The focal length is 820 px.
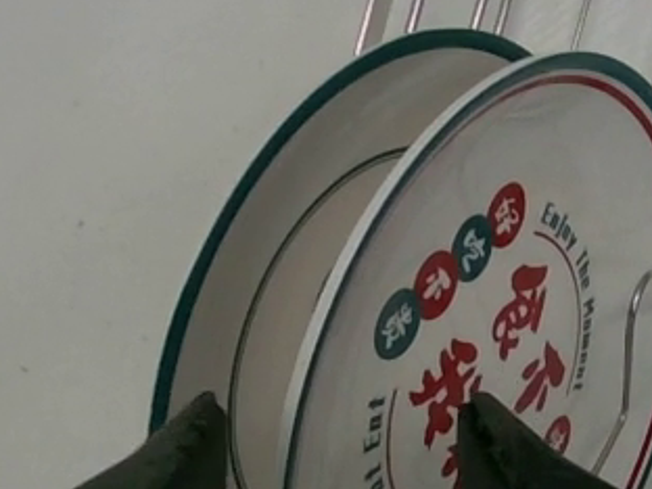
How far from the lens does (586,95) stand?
0.20 m

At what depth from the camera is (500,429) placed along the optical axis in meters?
0.12

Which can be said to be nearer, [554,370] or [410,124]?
[410,124]

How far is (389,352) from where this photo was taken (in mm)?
178

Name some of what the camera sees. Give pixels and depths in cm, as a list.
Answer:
- back plate [268,266]: 16.6 cm

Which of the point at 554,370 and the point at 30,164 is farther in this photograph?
the point at 30,164

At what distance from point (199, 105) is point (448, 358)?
20.4cm

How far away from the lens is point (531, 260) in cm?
20.9

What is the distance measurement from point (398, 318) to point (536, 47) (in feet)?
0.57

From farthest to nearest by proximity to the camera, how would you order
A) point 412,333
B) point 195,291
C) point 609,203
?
point 609,203 → point 412,333 → point 195,291

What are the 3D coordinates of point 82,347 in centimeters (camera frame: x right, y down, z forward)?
(-10.8, 4.6, 36.6)

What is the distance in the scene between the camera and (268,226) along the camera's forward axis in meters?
0.16

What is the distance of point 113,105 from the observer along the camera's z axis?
375 mm

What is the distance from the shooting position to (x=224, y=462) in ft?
0.45

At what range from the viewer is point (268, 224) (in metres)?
0.16

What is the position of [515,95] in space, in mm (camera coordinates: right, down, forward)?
(40, -32, 176)

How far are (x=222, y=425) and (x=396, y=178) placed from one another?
0.05 metres

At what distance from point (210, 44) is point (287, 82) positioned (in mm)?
42
